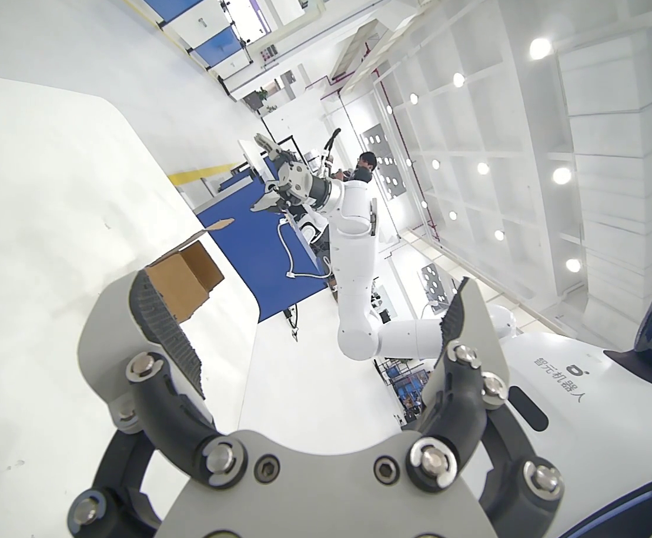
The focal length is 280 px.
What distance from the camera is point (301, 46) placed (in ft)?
15.655

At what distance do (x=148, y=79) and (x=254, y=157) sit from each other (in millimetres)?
1648

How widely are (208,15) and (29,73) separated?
3.733 metres

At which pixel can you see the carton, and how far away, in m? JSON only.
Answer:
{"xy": [184, 283], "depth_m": 0.346}

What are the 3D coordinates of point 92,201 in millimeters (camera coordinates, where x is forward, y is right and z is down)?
(400, -344, -99)

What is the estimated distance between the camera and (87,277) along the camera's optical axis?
0.334 meters

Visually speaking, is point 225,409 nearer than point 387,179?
Yes

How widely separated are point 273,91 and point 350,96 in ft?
5.486

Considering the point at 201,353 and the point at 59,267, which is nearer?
the point at 59,267

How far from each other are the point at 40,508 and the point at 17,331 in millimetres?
149

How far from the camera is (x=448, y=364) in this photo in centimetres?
8.3

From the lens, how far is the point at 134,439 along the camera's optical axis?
0.076 meters

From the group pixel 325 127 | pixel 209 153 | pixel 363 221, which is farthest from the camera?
pixel 325 127

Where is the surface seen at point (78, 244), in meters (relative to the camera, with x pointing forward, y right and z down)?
(0.343, -0.314, -0.032)

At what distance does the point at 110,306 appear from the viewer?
0.262 ft

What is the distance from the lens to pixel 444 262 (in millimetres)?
6431

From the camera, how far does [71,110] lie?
1.441 feet

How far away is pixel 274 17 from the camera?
201.49 inches
